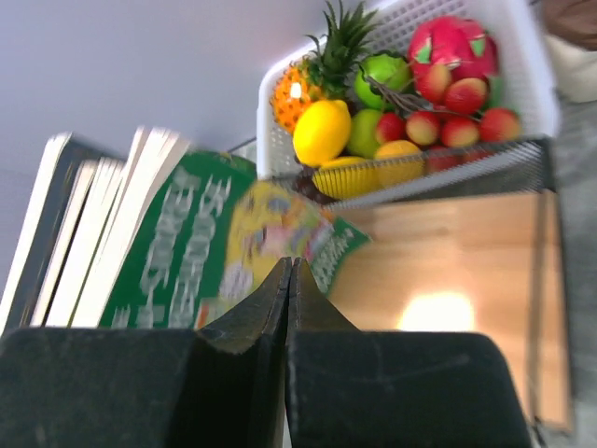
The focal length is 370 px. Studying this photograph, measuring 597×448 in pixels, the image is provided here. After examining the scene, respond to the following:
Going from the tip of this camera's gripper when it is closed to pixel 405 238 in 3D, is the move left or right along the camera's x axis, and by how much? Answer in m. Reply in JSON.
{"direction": "right", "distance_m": 0.088}

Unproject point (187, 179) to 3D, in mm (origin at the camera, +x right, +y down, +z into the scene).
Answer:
(-61, -22, 188)

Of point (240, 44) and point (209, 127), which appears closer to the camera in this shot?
point (240, 44)

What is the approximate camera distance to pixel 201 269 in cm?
21.4

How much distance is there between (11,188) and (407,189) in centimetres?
75.4

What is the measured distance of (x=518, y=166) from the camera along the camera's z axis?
13.12 inches

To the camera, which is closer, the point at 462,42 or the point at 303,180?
the point at 462,42

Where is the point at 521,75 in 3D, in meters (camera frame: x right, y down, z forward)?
(0.218, -0.148, 0.366)

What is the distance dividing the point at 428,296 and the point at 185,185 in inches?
7.78

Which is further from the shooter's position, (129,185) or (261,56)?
(261,56)

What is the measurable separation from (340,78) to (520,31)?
0.693ft

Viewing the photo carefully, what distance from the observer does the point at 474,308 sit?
261mm

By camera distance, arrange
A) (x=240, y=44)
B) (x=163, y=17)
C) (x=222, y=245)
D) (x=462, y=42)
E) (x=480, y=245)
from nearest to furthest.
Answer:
(x=222, y=245) → (x=480, y=245) → (x=462, y=42) → (x=163, y=17) → (x=240, y=44)

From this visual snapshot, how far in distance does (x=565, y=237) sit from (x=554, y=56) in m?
0.183

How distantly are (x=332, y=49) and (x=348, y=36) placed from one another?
0.081 ft

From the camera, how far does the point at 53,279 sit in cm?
21.9

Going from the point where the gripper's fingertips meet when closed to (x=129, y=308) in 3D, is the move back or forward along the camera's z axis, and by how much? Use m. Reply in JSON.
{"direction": "forward", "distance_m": 0.041}

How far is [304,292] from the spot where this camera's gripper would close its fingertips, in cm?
4.7

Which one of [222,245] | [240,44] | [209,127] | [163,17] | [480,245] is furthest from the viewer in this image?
[209,127]

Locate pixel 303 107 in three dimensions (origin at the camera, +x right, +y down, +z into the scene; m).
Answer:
(-0.003, -0.152, 0.487)

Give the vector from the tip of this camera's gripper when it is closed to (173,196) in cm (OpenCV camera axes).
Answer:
(-6.2, -3.2, 3.7)

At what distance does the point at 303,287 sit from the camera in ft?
0.350

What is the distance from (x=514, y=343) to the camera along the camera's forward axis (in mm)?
241

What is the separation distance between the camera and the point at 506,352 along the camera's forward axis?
0.243 metres

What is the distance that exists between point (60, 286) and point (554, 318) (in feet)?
0.998

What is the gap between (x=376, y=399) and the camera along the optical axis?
0.098 feet

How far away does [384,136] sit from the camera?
434 millimetres
